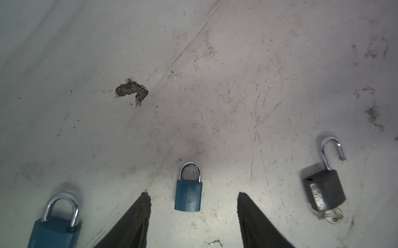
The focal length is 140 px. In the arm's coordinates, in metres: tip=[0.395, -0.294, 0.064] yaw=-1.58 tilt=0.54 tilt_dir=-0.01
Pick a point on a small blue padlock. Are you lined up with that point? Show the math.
Small blue padlock: at (188, 196)
Going straight down, the gripper lands at: (194, 183)
Offset right in the picture ~ -0.006 m
Offset up in the picture ~ -0.011 m
Picture right, in the arm's axes = (cos(yaw), sin(yaw)) = (cos(-1.58), sin(-1.58)) = (-0.009, -1.000)
Picture up, in the arm's axes = (-sin(yaw), cos(yaw)) = (1.000, -0.009)
Move = offset right * picture right + offset up * picture up = -0.006 * (-0.009, -1.000) + (-0.011) * (1.000, -0.009) = (-0.011, 0.006) m
Target = tip + move = (0.395, -0.294) + (-0.011, 0.006) = (0.384, -0.288) m
Distance to move = sqrt((-0.011)**2 + 0.006**2) = 0.013 m
Lined up (within 0.02 m)? 0.013 < 0.02, so yes
